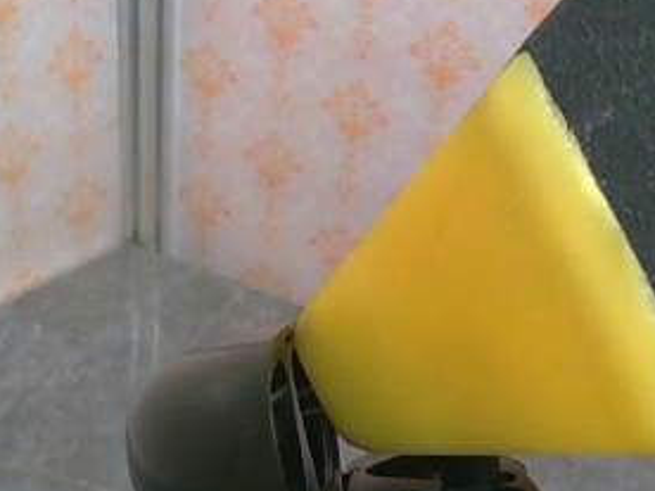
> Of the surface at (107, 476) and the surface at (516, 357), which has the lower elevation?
The surface at (107, 476).
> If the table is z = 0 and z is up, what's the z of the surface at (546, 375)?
Roughly 35.2 cm.
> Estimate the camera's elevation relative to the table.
Roughly 39.2 cm.
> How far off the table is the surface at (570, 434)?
Roughly 34.7 cm.
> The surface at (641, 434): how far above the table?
Roughly 35.0 cm.
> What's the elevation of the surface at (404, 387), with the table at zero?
Roughly 34.4 cm.
